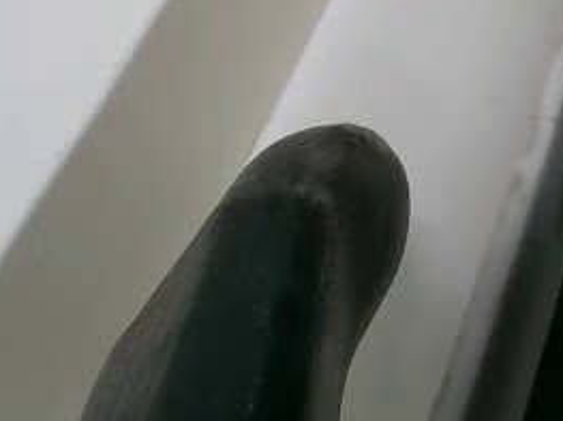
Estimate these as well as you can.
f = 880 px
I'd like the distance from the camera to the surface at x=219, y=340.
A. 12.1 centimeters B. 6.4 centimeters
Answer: B
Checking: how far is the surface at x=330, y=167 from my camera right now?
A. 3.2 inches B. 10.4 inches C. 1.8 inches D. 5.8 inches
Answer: A
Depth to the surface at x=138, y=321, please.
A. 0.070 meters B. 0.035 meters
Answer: A
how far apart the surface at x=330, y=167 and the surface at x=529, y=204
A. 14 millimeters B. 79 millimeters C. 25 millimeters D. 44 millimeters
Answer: C
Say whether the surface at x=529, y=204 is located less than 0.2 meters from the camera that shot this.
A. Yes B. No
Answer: A
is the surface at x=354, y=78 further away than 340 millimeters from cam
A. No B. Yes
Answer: A
